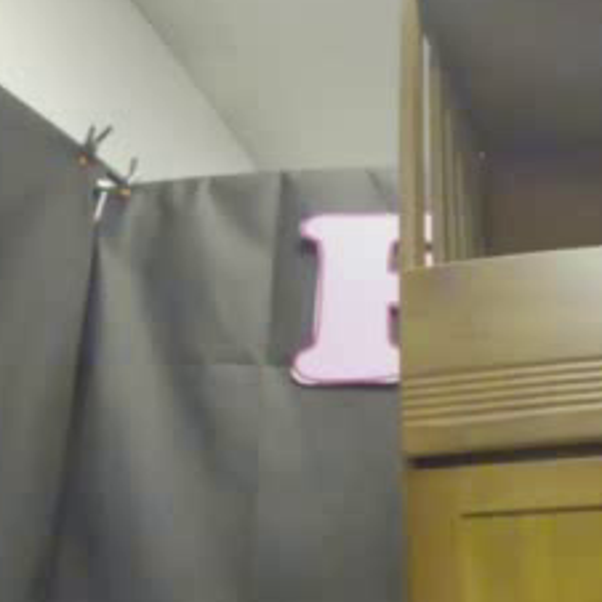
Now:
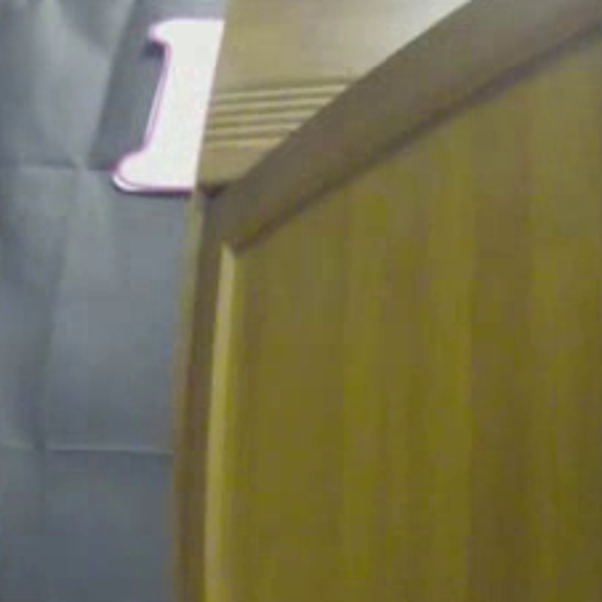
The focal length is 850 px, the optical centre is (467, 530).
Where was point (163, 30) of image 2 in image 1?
[313, 227]
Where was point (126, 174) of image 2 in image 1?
[302, 369]
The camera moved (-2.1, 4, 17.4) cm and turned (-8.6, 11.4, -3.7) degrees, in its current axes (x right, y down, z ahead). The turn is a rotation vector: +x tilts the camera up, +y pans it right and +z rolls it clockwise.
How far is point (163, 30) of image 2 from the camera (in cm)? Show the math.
In image 1: (313, 227)
Lens distortion: too large to triangulate
Depth ~ 99.3 cm
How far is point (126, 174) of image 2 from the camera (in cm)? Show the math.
In image 1: (302, 369)
Lens distortion: too large to triangulate
Depth ~ 95.9 cm
